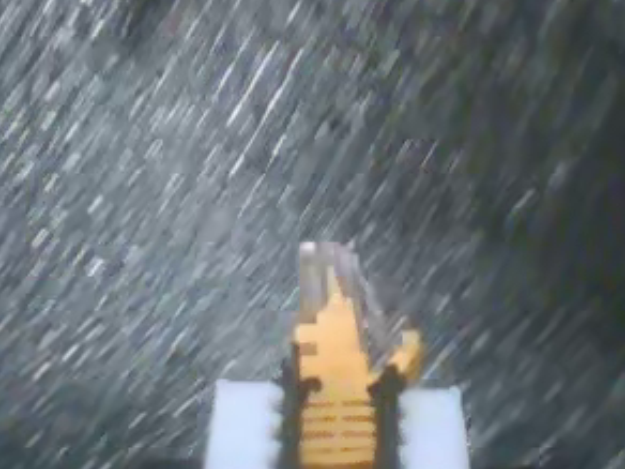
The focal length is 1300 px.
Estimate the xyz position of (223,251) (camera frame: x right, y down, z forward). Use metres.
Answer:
(-0.028, 0.005, 0.411)

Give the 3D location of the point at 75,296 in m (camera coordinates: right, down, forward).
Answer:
(-0.072, 0.019, 0.405)

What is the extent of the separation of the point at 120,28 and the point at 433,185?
0.374 ft

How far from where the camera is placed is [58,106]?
418mm

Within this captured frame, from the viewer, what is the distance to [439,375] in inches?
15.89

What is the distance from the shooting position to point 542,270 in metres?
0.41

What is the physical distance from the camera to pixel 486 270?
413mm

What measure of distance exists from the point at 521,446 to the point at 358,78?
0.418ft

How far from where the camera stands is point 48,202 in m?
0.41

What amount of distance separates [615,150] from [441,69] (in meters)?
0.06

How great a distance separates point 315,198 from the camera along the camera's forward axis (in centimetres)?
41.7

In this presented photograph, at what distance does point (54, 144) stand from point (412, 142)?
114 mm

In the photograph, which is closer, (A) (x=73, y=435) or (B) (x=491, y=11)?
(A) (x=73, y=435)

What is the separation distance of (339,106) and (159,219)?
0.225 feet

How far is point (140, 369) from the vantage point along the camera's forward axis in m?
0.40

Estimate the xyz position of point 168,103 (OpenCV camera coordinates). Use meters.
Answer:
(-0.047, -0.042, 0.421)

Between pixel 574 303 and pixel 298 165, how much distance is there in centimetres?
9.8

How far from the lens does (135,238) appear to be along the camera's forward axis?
0.41m

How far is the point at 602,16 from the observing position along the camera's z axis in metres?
0.43
